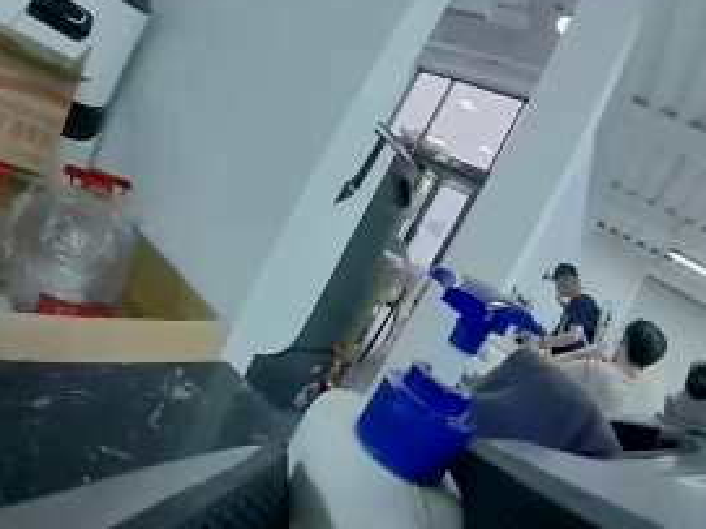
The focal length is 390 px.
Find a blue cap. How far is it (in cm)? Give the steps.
Pixel: (412, 420)
Edge pixels: (370, 395), (456, 454)
Size in pixels = √((456 − 370)² + (454 − 395)²) = 104 px
Actual size ≈ 2.7 cm
Depth = focal length × actual size ÷ size in pixels = 390 × 2.7 ÷ 104 = 10.1 cm
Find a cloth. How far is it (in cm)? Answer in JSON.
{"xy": [548, 400], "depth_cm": 12.9}
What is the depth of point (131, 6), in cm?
83.0
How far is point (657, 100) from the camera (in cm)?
238.3
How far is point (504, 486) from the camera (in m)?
0.08
